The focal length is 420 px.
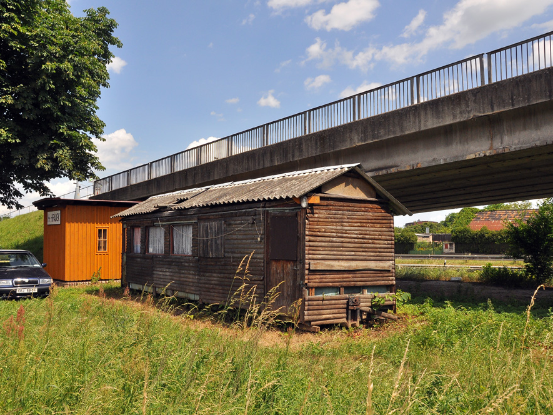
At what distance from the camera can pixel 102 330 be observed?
585 centimetres

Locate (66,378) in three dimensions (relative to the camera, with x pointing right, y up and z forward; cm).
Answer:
(-203, -166, 407)

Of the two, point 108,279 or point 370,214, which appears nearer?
point 370,214

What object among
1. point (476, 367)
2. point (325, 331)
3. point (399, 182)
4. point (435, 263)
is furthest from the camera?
point (435, 263)

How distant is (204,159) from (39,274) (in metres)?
9.58

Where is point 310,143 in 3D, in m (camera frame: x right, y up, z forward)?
(1.23, 2.29, 14.83)

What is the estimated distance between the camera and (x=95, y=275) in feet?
63.0

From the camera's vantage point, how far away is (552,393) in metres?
3.87

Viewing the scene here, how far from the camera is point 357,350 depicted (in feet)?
24.6

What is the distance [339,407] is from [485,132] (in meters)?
9.45

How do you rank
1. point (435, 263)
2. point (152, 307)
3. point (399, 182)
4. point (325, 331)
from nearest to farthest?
point (325, 331) → point (152, 307) → point (399, 182) → point (435, 263)

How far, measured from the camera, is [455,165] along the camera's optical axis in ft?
39.4

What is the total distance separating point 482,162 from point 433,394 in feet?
30.1

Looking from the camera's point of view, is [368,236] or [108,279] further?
[108,279]

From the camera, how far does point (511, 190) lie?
693 inches

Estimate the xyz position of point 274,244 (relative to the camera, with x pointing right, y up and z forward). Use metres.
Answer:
(-0.06, -0.92, 10.30)

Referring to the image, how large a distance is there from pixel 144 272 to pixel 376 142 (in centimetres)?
942

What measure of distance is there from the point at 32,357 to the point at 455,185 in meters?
15.5

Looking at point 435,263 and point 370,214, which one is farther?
point 435,263

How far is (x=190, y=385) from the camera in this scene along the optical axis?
3.73 m

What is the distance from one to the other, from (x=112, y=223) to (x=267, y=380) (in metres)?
17.9

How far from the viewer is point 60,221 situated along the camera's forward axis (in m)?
18.9

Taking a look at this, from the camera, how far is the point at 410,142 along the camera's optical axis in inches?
491
